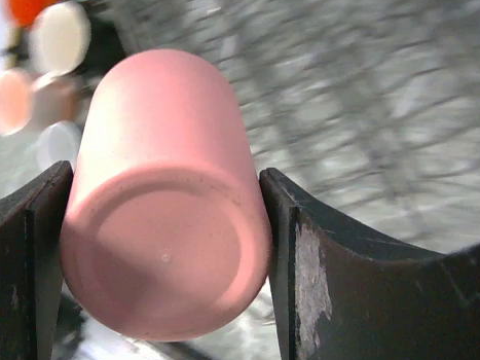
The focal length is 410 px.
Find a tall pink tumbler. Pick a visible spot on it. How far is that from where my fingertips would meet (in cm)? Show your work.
Where the fingertips would meet: at (179, 169), depth ~ 14.9 cm
Tall pink tumbler: at (167, 234), depth ~ 11.3 cm
Forward = object depth - fingertip depth = 11.3 - 14.9 = -3.6 cm
Right of the fingertips ~ -0.3 cm
Down from the fingertips ~ 1.4 cm
Straight-line distance = sqrt(forward**2 + right**2 + down**2) = sqrt((-3.6)**2 + (-0.3)**2 + 1.4**2) = 3.9 cm
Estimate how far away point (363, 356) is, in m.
0.071
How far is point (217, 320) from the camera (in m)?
0.122
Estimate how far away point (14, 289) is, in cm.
8.3
